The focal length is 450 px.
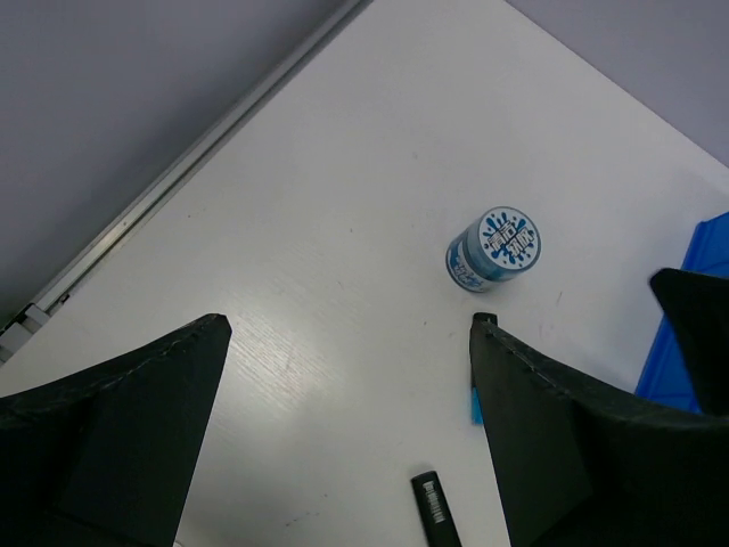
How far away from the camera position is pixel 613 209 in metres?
0.52

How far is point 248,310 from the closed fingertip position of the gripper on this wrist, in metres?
0.27

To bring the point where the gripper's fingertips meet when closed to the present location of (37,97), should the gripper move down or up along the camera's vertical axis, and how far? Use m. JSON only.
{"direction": "up", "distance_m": 0.132}

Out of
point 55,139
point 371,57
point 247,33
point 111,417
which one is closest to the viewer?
point 111,417

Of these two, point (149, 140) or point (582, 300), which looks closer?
point (149, 140)

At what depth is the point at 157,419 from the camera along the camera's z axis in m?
0.10

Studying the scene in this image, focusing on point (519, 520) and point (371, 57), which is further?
point (371, 57)

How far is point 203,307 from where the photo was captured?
0.39 metres

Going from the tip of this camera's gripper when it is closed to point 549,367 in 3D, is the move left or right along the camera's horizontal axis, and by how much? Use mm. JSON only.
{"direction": "right", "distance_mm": 47}

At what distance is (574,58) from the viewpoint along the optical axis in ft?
1.89

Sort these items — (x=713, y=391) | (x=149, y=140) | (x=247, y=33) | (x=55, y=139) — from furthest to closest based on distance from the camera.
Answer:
1. (x=247, y=33)
2. (x=149, y=140)
3. (x=55, y=139)
4. (x=713, y=391)

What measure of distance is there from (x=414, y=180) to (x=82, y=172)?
0.30m

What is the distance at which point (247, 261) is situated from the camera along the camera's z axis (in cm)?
41.1

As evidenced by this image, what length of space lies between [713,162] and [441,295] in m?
0.44

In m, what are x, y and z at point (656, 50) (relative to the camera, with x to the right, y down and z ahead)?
(0.349, -0.271, 0.528)

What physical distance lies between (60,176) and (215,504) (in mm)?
283

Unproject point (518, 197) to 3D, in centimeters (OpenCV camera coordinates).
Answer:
(17.1, -8.9, 49.5)

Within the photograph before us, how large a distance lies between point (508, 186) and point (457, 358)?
205mm

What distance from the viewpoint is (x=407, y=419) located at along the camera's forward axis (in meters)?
0.40

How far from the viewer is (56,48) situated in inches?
10.81

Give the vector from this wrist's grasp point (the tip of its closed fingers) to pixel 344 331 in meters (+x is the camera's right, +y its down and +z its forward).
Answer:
(-0.012, 0.032, 0.263)

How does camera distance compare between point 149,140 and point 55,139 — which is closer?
point 55,139

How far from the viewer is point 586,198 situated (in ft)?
1.69

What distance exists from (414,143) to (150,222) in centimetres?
27.8

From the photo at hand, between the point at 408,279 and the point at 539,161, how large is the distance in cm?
22.4

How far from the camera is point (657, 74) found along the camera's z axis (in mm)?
547

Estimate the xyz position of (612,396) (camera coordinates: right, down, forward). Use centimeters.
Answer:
(4.7, 2.2, 8.3)
